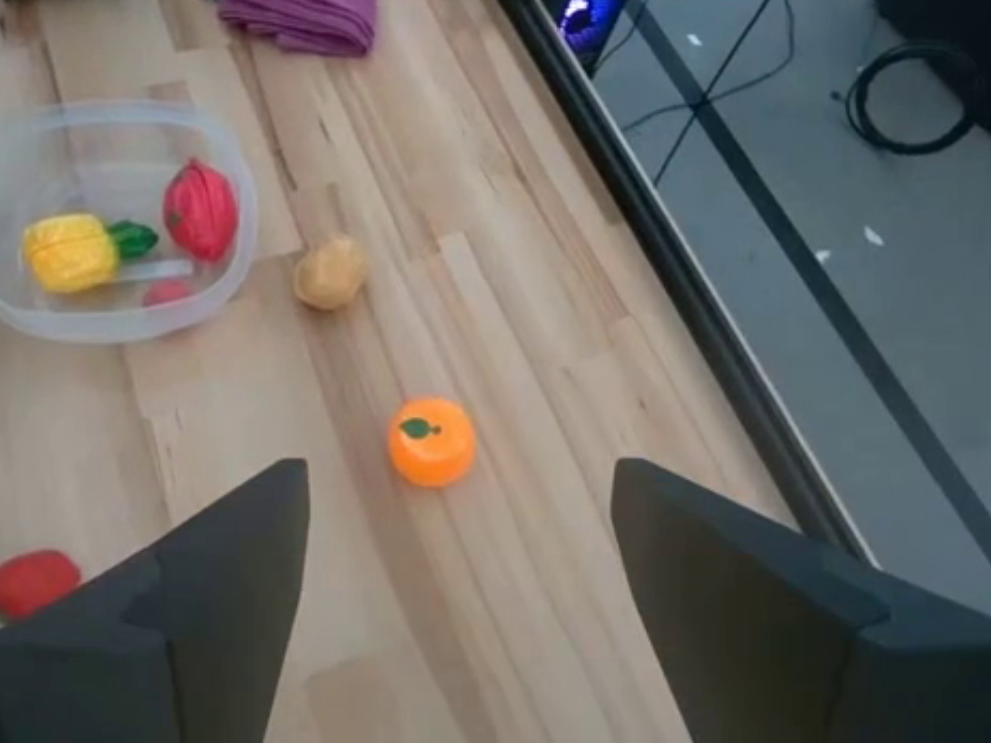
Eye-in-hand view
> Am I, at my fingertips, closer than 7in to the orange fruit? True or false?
False.
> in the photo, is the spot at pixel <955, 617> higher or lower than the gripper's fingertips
Lower.
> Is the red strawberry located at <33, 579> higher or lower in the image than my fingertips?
Lower.
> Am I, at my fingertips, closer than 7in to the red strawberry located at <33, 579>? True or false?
False.
